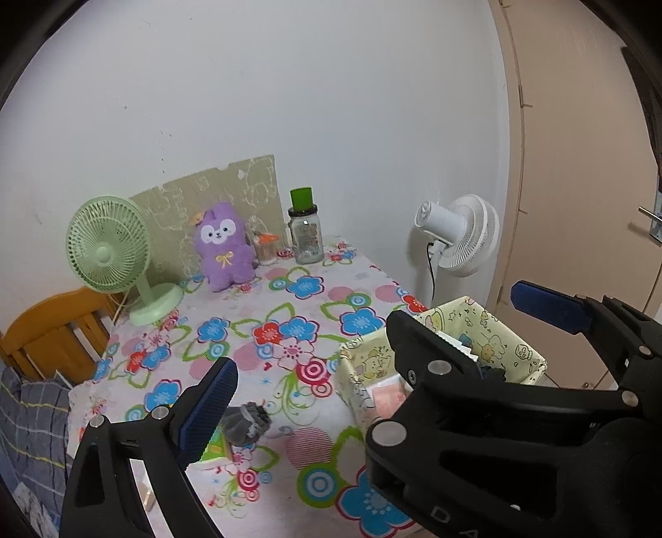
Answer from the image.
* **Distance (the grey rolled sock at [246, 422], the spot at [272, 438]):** 4 cm
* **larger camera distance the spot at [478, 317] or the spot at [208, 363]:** The spot at [208, 363]
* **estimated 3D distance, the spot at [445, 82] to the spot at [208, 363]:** 113 cm
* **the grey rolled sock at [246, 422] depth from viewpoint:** 26 cm
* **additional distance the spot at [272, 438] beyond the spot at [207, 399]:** 19 cm
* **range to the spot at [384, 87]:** 61 cm
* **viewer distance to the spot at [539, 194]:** 79 cm
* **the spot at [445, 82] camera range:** 65 cm
